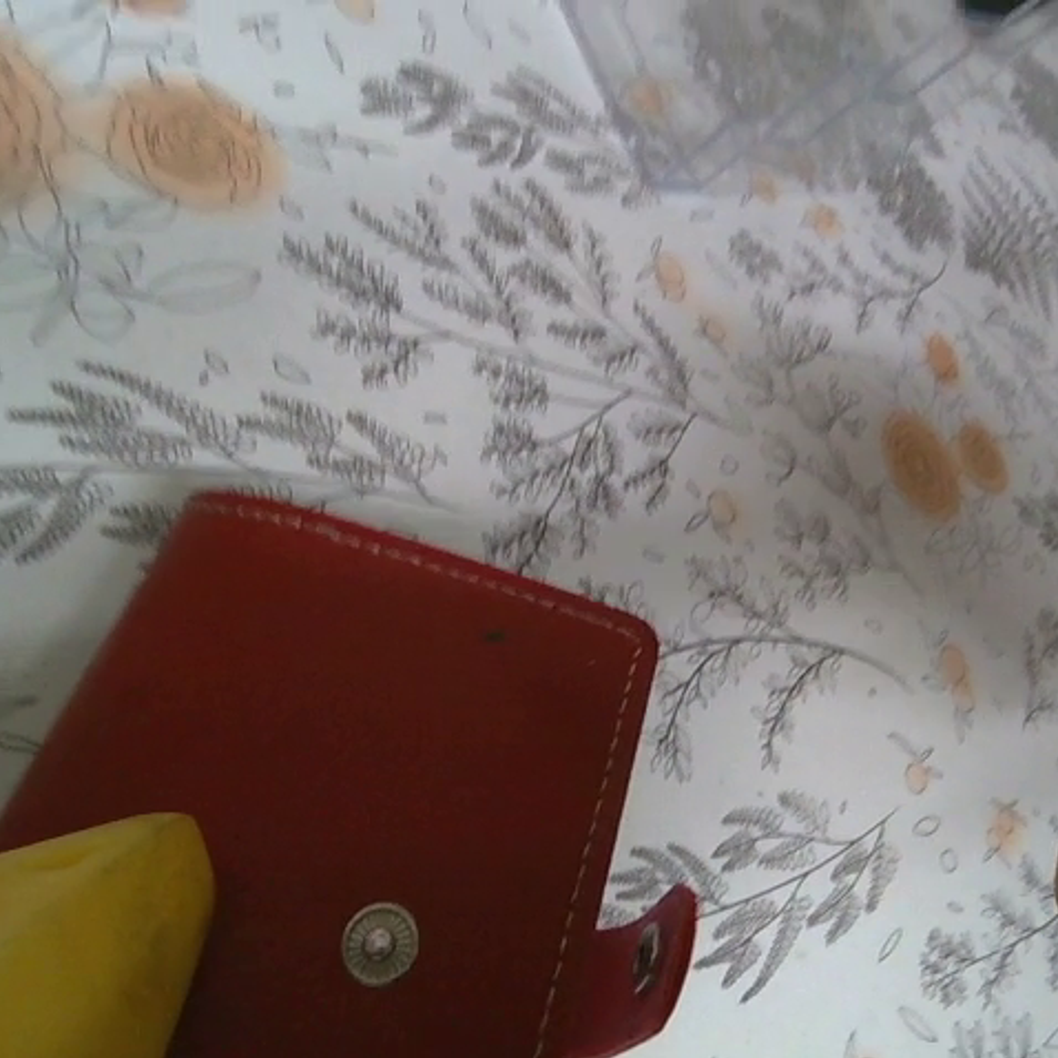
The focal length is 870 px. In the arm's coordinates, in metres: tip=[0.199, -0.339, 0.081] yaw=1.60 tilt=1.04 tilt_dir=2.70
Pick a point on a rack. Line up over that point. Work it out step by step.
Rack: pixel (789, 100)
Where the gripper would land: (517, 861)
Gap right in the image ~ 0.119 m
Gap up in the image ~ 0.261 m
Image right, in the arm's axes = (cos(yaw), sin(yaw)) = (cos(1.60), sin(1.60)) = (-0.029, 1.000)
Image up, in the arm's axes = (-sin(yaw), cos(yaw)) = (-1.000, -0.029)
Move = gap right * image right + gap up * image up = 0.119 * (-0.029, 1.000) + 0.261 * (-1.000, -0.029) = (-0.264, 0.111) m
Goal = tip + move = (0.199, -0.339) + (-0.264, 0.111) = (-0.065, -0.228) m
Distance to move = sqrt((-0.264)**2 + 0.111**2) = 0.286 m
Already lined up (within 0.02 m)? 0.286 >= 0.02, so no
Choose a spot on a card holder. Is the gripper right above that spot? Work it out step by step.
Card holder: pixel (346, 753)
Where the gripper would land: (517, 861)
Gap right in the image ~ -0.022 m
Gap up in the image ~ 0.013 m
Image right, in the arm's axes = (cos(yaw), sin(yaw)) = (cos(1.60), sin(1.60)) = (-0.029, 1.000)
Image up, in the arm's axes = (-sin(yaw), cos(yaw)) = (-1.000, -0.029)
Move = gap right * image right + gap up * image up = -0.022 * (-0.029, 1.000) + 0.013 * (-1.000, -0.029) = (-0.012, -0.022) m
Goal = tip + move = (0.199, -0.339) + (-0.012, -0.022) = (0.187, -0.361) m
Distance to move = sqrt((-0.012)**2 + (-0.022)**2) = 0.025 m
Lined up (within 0.02 m)? 0.025 >= 0.02, so no
